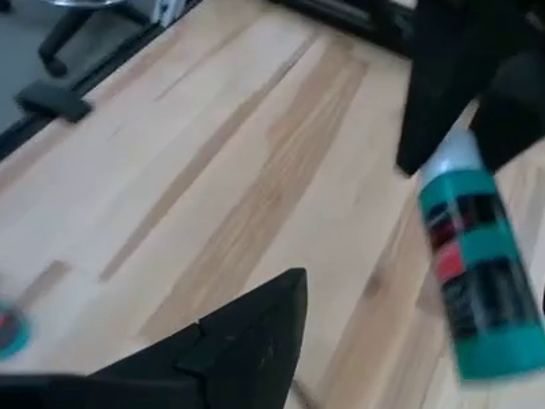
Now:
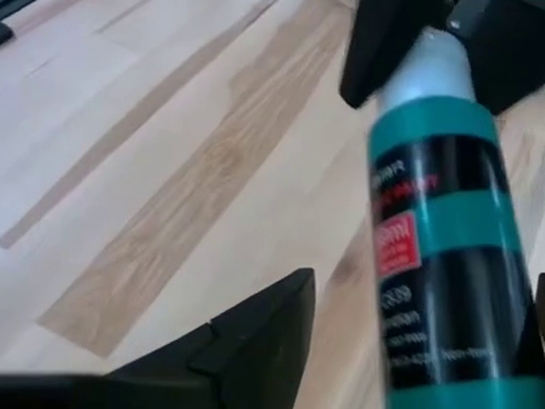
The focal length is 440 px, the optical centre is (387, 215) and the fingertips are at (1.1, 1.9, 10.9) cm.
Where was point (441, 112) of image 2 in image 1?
[463, 180]
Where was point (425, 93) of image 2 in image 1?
[453, 168]
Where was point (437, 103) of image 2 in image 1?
[460, 174]
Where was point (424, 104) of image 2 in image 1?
[453, 175]
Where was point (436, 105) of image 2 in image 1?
[460, 176]
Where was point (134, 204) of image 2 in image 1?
[200, 240]
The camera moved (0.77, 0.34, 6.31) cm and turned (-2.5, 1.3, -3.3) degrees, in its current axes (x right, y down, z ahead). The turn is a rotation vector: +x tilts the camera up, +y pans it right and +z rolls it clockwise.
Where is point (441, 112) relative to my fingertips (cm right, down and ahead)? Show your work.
Same point in image 1: (463, 180)
Lens distortion: small
With the camera's turn undone = (463, 180) rotated by (2.5, -1.3, 3.3) degrees = (455, 165)
Shift in y = 165 - 112 = 53 px
Pixels from centre = 165 - 215 = -50 px
Depth = (focal length * move down - pixels from centre * move ahead) / shift = (440 * 0.34 - (-50) * 6.31) / 53 = (149.6 - (-315.5)) / 53 = 465.1 / 53 = 8.8 cm
Right of the camera = (x - centre x) * depth / focal length = (441 - 387) * 8.8 / 440 = 1.1 cm
Down from the camera = (y - centre y) * depth / focal length = (112 - 215) * 8.8 / 440 = -2.1 cm
Offset = (right, down, depth) - fingertips = (1.1, -2.1, 8.8) - (1.1, 1.9, 10.9) = (0.0, -4.0, -2.1) cm
If I closed now, would that point be between the fingertips? no
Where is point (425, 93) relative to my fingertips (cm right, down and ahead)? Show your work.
Same point in image 1: (453, 168)
Lens distortion: small
With the camera's turn undone = (453, 168) rotated by (2.5, -1.3, 3.3) degrees = (446, 152)
Shift in y = 152 - 93 = 59 px
Pixels from centre = 152 - 215 = -63 px
Depth = (focal length * move down - pixels from centre * move ahead) / shift = (440 * 0.34 - (-63) * 6.31) / 59 = (149.6 - (-397.53)) / 59 = 547.13 / 59 = 9.3 cm
Right of the camera = (x - centre x) * depth / focal length = (425 - 387) * 9.3 / 440 = 0.8 cm
Down from the camera = (y - centre y) * depth / focal length = (93 - 215) * 9.3 / 440 = -2.6 cm
Offset = (right, down, depth) - fingertips = (0.8, -2.6, 9.3) - (1.1, 1.9, 10.9) = (-0.3, -4.5, -1.6) cm
If I closed now, would that point be between the fingertips? no
